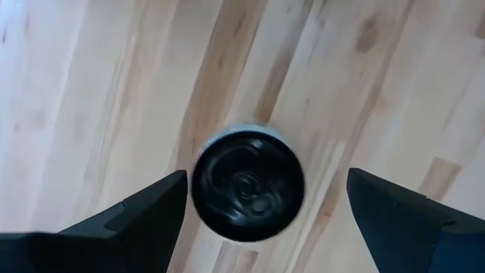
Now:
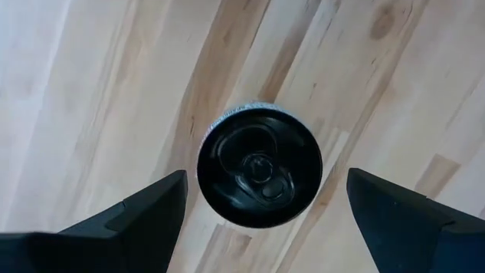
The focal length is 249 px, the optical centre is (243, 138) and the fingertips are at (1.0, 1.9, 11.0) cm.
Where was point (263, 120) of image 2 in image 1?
[249, 141]
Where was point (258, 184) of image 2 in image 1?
[247, 200]
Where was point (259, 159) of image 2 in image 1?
[246, 177]
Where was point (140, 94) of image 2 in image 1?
[143, 120]
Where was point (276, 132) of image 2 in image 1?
[260, 152]
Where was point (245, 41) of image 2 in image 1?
[237, 64]
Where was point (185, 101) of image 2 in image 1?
[184, 127]
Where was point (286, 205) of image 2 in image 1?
[274, 217]
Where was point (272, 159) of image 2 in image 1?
[258, 177]
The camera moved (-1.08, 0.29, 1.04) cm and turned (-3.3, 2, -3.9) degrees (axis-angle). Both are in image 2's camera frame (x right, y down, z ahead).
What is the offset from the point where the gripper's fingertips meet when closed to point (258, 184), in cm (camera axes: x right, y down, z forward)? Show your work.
In image 1: (247, 200)
Lens distortion: small
Without the rotation = (247, 200) rotated by (3.3, -2, 3.9) degrees = (235, 185)
Disparity in x = 235 - 258 = -23 px
Pixels from centre = 235 - 243 = -8 px
Depth = (focal length × move right - pixels from centre × move ahead) / disparity = (249 × (-1.08) - (-8) × 1.04) / (-23) = (-268.92 - (-8.32)) / (-23) = -260.6 / (-23) = 11.3 cm
Right of the camera = (x - centre x) × depth / focal length = (258 - 243) × 11.3 / 249 = 0.7 cm
Down from the camera = (y - centre y) × depth / focal length = (184 - 138) × 11.3 / 249 = 2.1 cm
Offset = (right, down, depth) - fingertips = (0.7, 2.1, 11.3) - (1.0, 1.9, 11.0) = (-0.3, 0.2, 0.3) cm
Between the fingers? yes
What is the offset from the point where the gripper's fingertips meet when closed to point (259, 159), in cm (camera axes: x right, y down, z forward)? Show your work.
In image 1: (246, 177)
Lens distortion: small
Without the rotation = (246, 177) rotated by (3.3, -2, 3.9) degrees = (235, 162)
Disparity in x = 235 - 259 = -24 px
Pixels from centre = 235 - 243 = -8 px
Depth = (focal length × move right - pixels from centre × move ahead) / disparity = (249 × (-1.08) - (-8) × 1.04) / (-24) = (-268.92 - (-8.32)) / (-24) = -260.6 / (-24) = 10.9 cm
Right of the camera = (x - centre x) × depth / focal length = (259 - 243) × 10.9 / 249 = 0.7 cm
Down from the camera = (y - centre y) × depth / focal length = (159 - 138) × 10.9 / 249 = 0.9 cm
Offset = (right, down, depth) - fingertips = (0.7, 0.9, 10.9) - (1.0, 1.9, 11.0) = (-0.3, -1.0, -0.1) cm
Between the fingers? yes
